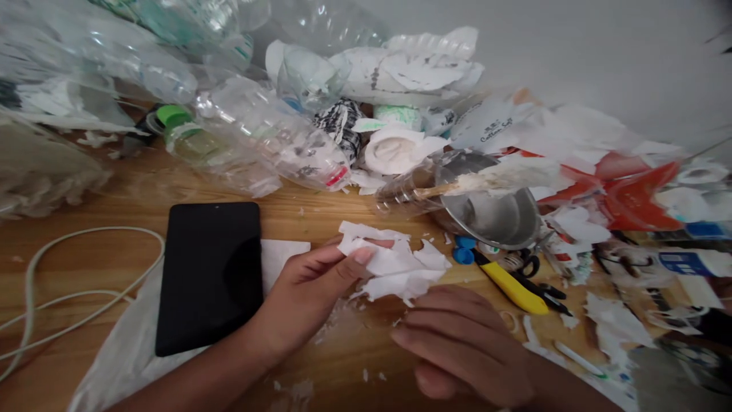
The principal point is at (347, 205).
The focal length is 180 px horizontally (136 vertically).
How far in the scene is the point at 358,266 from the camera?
14.0cm

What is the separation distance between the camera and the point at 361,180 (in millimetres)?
241

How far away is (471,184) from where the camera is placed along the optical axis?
0.167m

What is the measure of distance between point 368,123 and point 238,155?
147 mm

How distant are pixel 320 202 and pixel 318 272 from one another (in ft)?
0.379

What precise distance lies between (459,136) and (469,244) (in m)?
0.243

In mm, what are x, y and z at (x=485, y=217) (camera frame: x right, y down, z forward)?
(240, 28, 315)

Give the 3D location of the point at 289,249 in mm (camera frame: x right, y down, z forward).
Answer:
(-64, 64, 201)

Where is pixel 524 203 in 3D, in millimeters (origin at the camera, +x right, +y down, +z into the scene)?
(283, -3, 290)

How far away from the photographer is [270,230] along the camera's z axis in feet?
0.683

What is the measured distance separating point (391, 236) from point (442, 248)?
0.447 feet

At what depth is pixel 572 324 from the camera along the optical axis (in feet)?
0.985

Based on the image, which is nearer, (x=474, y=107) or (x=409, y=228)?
(x=409, y=228)

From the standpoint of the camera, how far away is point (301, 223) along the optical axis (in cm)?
22.1

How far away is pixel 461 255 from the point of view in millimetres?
274

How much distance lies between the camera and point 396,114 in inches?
8.61

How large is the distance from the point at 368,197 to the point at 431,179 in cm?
8.7

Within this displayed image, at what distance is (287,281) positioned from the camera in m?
0.143

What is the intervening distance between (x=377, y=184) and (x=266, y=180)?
0.459 feet
